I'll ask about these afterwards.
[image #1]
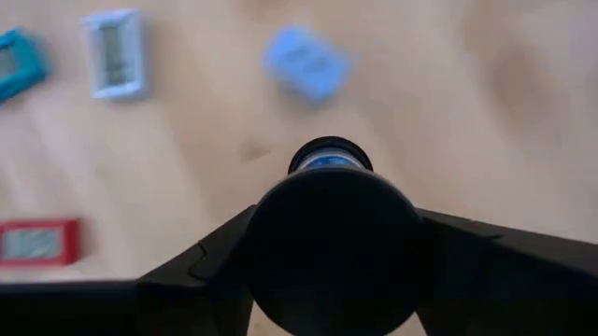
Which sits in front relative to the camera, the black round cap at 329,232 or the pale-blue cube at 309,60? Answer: The black round cap is closest.
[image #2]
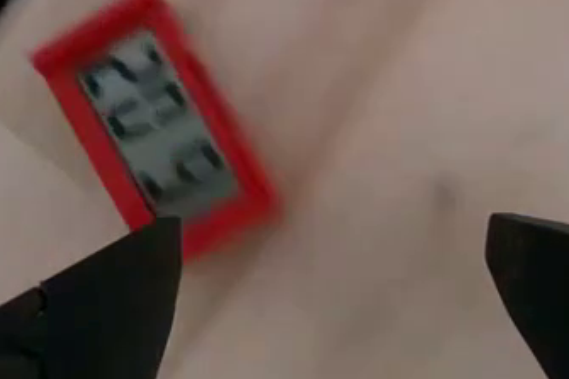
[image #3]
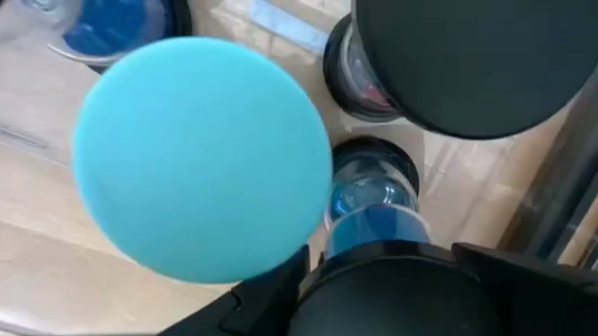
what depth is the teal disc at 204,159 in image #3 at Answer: Looks like 0.061 m.
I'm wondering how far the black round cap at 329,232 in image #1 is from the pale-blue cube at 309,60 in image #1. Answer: About 0.188 m, straight-line.
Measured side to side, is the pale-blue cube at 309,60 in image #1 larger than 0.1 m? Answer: No.
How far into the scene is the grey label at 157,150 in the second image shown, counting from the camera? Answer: The grey label at 157,150 in the second image shown sits about 0.132 m away.
